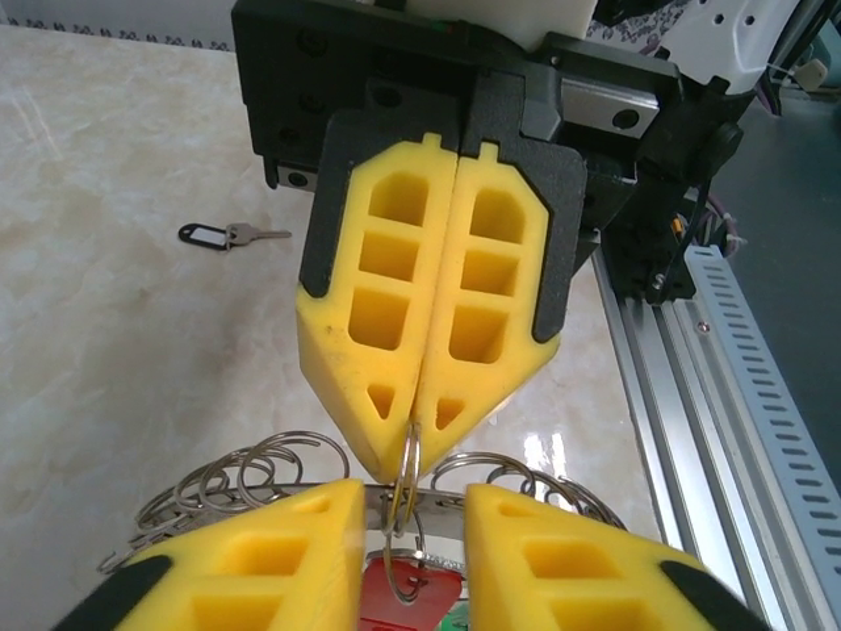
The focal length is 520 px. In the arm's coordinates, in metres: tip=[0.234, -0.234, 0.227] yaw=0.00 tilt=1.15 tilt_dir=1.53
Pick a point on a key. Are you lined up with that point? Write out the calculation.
Key: pixel (241, 233)
Spot straight below the gripper: (416, 508)
Offset right in the image ~ -0.126 m
Offset up in the image ~ 0.294 m
Image right, in the arm's axes = (cos(yaw), sin(yaw)) = (cos(0.00), sin(0.00)) = (1.000, 0.000)
Image up, in the arm's axes = (-sin(yaw), cos(yaw)) = (0.000, 1.000)
Move = offset right * image right + offset up * image up = -0.126 * (1.000, 0.000) + 0.294 * (0.000, 1.000) = (-0.126, 0.294) m
Goal = tip + move = (0.234, -0.234) + (-0.126, 0.294) = (0.108, 0.060) m
Length of the move = sqrt((-0.126)**2 + 0.294**2) = 0.320 m
Lined up (within 0.02 m)? 0.320 >= 0.02, so no
